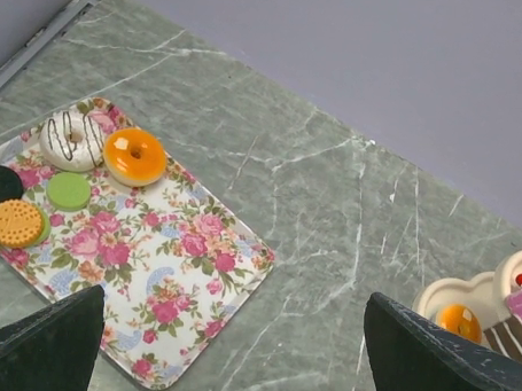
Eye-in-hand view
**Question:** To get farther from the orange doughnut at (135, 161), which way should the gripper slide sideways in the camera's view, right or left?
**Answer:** right

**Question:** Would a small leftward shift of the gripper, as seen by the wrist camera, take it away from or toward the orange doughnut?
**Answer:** toward

